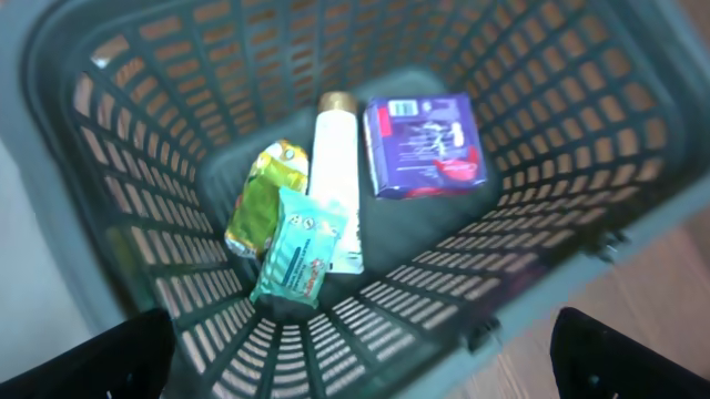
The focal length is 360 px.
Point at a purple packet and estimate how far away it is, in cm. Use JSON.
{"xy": [424, 145], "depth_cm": 42.5}
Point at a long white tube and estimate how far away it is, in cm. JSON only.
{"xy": [335, 183], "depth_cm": 42.9}
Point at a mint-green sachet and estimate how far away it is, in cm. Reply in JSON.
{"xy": [297, 246], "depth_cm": 38.4}
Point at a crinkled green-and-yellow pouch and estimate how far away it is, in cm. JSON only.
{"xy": [263, 200], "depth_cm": 38.8}
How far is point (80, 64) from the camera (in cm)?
21.3
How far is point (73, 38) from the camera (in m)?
0.206
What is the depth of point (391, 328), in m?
0.259
